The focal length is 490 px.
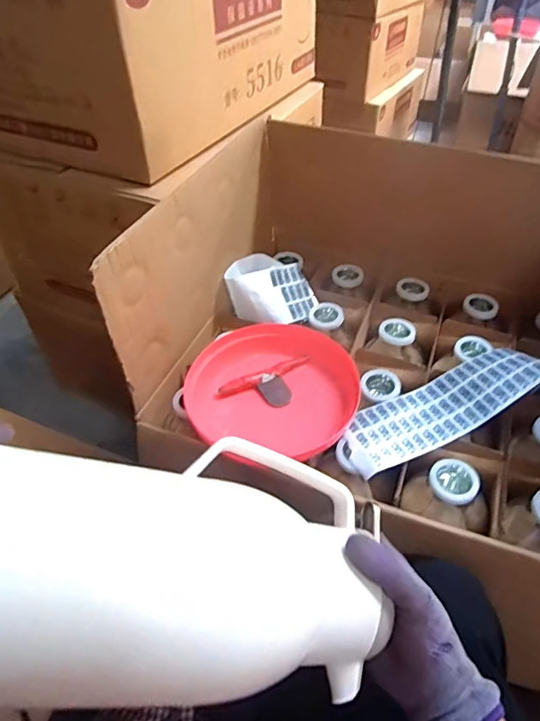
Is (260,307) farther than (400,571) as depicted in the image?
Yes

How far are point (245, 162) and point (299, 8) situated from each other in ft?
1.825

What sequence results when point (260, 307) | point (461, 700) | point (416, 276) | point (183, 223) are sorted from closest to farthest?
point (461, 700) → point (183, 223) → point (260, 307) → point (416, 276)

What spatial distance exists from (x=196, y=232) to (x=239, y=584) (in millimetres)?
487

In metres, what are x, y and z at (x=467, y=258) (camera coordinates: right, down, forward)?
(0.351, -0.182, 0.847)

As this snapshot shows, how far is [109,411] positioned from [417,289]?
3.006 ft

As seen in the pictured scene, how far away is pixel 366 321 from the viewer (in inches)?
32.97

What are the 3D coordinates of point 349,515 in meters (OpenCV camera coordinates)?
(0.065, 0.125, 0.398)

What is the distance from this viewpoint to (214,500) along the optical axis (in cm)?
36.3

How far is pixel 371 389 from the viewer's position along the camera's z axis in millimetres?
728

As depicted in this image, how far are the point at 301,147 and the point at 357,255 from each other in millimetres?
216

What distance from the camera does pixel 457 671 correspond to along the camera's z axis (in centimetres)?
34.1

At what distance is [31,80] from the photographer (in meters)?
0.769

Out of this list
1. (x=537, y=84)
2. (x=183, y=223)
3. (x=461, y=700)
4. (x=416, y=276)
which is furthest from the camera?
(x=537, y=84)

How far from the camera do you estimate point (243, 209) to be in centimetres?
80.3

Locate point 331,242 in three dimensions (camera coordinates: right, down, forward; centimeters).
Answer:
(11.6, -22.1, 90.4)

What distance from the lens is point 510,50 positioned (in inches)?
82.03

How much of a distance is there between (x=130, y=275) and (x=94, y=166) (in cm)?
36.7

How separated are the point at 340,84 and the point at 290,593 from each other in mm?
2173

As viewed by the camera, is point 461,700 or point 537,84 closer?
point 461,700

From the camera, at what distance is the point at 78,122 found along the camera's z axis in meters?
0.790

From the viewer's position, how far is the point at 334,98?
81.80 inches

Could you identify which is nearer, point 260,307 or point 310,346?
point 310,346
